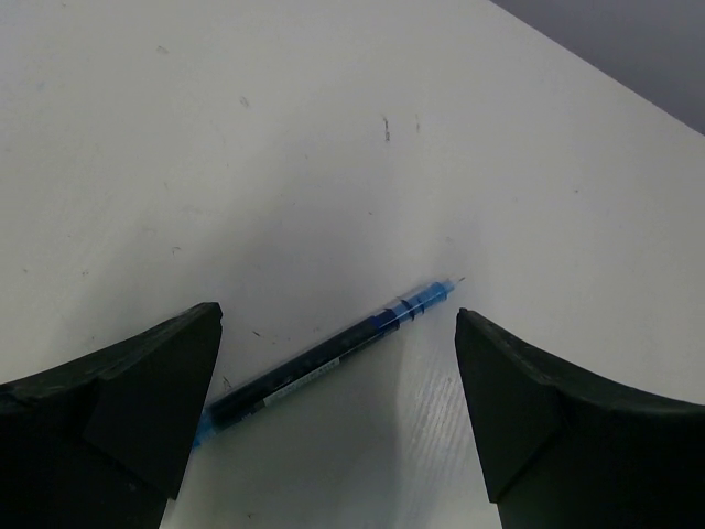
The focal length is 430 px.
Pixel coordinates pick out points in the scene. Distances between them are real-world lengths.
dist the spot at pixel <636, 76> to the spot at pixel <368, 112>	21.3 centimeters.
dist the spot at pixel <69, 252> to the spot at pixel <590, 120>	26.0 centimeters.
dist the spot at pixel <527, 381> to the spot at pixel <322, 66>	16.8 centimeters.
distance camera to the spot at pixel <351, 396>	15.7 centimeters.
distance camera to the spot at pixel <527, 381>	8.7 centimeters.
